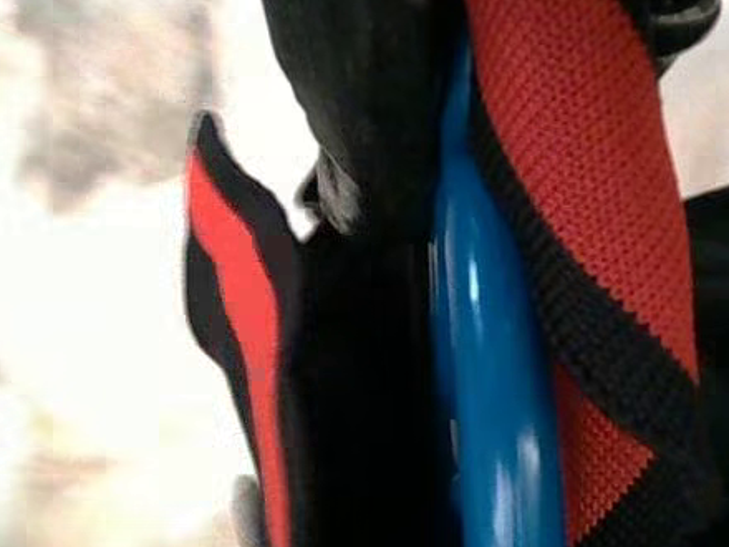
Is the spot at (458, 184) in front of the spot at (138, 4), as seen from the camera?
Yes
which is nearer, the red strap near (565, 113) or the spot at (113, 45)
The red strap near (565, 113)
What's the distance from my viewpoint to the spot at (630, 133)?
5.4cm
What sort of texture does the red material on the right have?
A ribbed, woven fabric texture
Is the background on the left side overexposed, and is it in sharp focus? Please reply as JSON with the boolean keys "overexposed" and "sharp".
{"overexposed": true, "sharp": false}
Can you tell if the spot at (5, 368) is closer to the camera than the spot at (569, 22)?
No
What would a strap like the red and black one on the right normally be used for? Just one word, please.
Fastening
